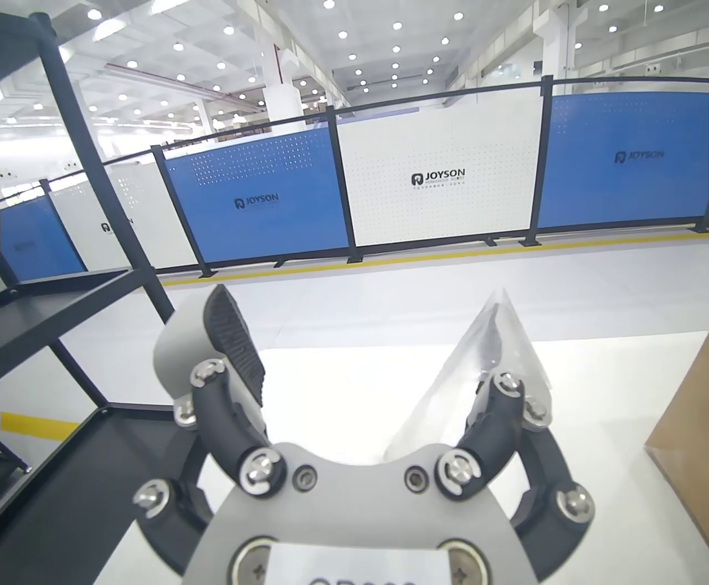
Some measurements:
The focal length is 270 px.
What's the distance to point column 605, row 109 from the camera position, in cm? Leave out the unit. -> 164.6
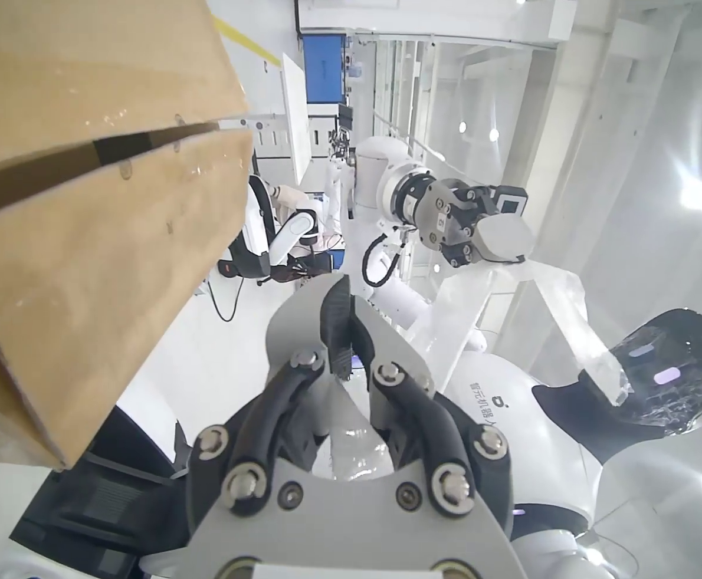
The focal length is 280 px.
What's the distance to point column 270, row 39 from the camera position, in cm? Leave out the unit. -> 323.4
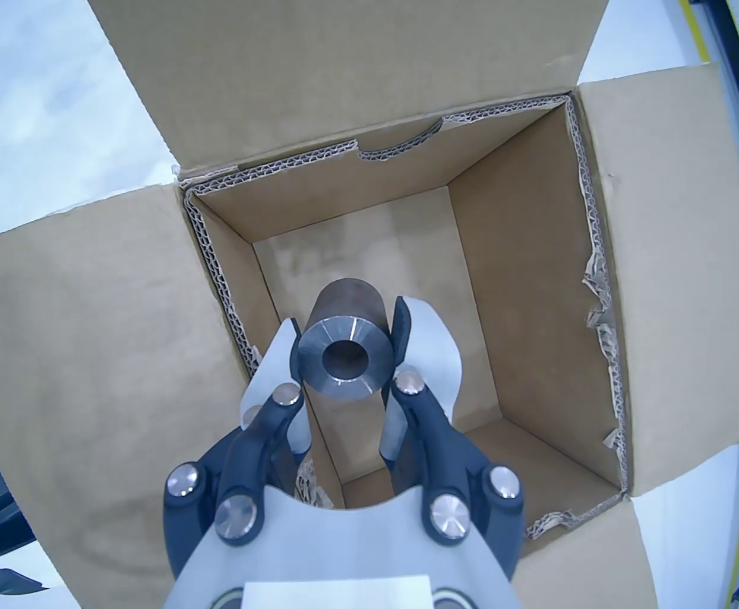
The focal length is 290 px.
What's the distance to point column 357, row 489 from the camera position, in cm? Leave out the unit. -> 31.0
